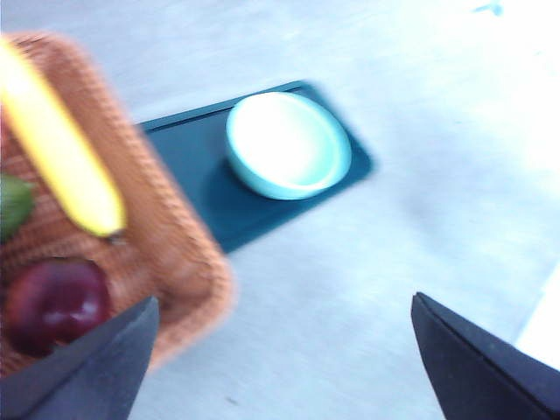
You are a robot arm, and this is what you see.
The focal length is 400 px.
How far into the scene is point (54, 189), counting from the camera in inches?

Roughly 12.0 inches.

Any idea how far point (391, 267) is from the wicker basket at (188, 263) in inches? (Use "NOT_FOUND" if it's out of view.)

They're about 9.4 inches apart.

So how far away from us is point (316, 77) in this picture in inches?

Estimated at 22.3 inches.

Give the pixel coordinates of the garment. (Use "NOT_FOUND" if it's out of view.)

NOT_FOUND

